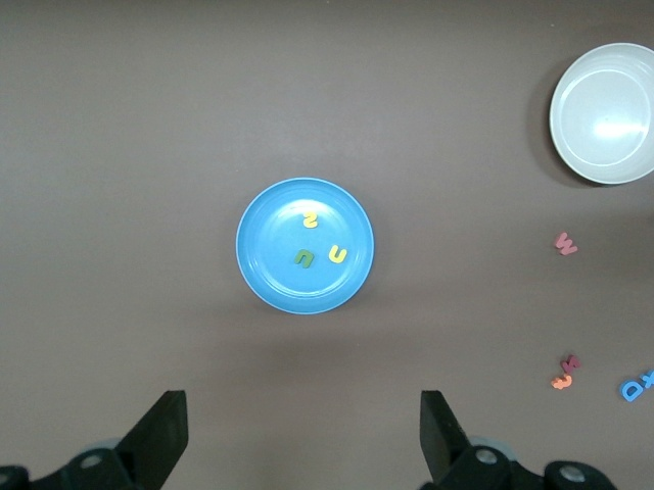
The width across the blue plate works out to 19.7 cm.
